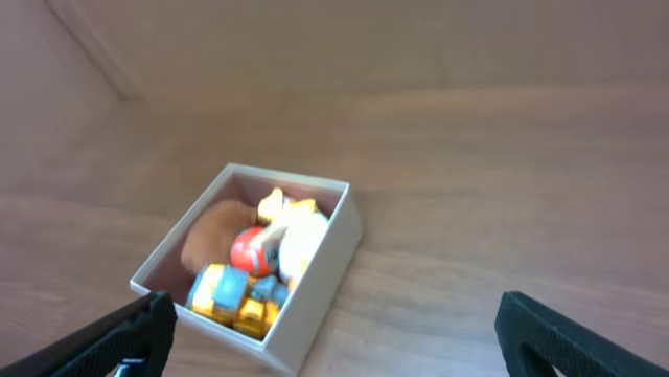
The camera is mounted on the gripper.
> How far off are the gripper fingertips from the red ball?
Around 12.0 in
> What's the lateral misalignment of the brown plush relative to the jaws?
5.0 in to the left
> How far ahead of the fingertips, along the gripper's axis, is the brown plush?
Around 11.7 in
